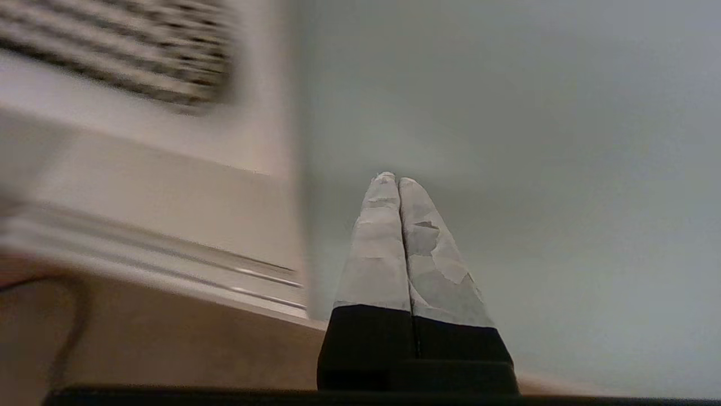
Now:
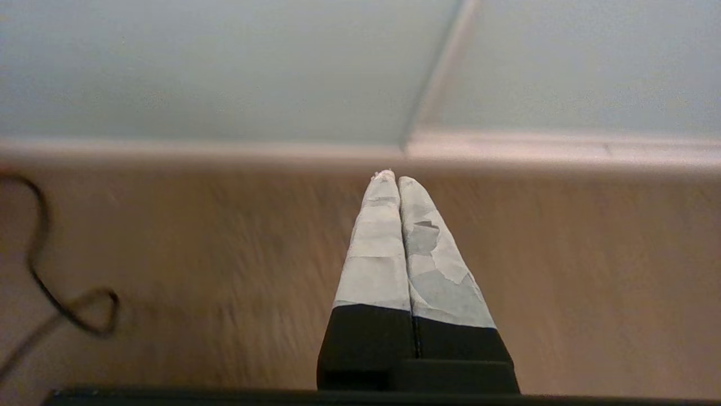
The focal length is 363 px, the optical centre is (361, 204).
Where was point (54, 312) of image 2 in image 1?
out of view
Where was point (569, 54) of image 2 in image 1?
[546, 375]
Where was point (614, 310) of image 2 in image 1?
out of view
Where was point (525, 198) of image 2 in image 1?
out of view
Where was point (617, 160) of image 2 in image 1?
out of view
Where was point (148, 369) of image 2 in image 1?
out of view
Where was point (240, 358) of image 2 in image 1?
out of view
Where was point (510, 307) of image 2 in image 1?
out of view
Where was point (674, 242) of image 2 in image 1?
out of view
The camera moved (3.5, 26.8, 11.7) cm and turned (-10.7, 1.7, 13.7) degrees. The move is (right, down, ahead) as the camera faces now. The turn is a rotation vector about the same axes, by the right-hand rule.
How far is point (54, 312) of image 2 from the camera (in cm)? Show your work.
Match in image 1: out of view, so can't triangulate
Estimated depth ≈ 66.5 cm
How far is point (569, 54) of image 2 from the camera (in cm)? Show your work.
Match in image 1: (546, 375)
Lens distortion: small
Without the rotation = (546, 375) rotated by (10.7, -1.7, -13.7) degrees = (548, 254)
Disparity in y = 254 − 54 = 200 px
Pixels from centre = 254 − 204 = 50 px
Depth = (focal length × move down − pixels from centre × move ahead) ÷ disparity = (363 × 26.8 − 50 × 11.7) ÷ 200 = (9728.4 − 585) ÷ 200 = 9143.4 ÷ 200 = 45.7 cm
